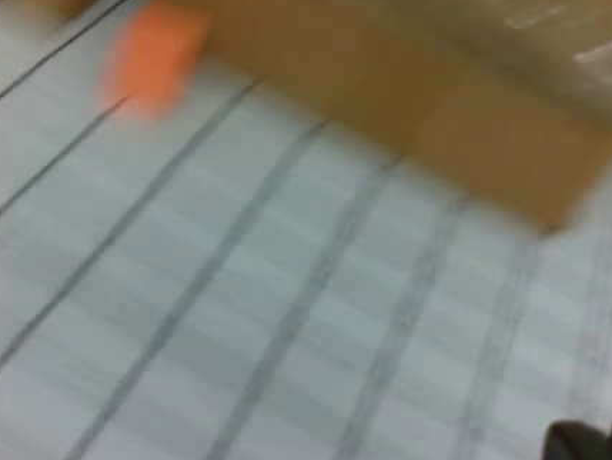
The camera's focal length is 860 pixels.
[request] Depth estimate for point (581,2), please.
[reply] 40.0 cm
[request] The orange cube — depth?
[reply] 45.6 cm
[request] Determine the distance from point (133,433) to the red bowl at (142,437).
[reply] I can't spot any red bowl.
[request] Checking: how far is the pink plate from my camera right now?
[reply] I can't find the pink plate in this picture.
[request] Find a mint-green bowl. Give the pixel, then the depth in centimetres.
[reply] The camera can't see the mint-green bowl from here.
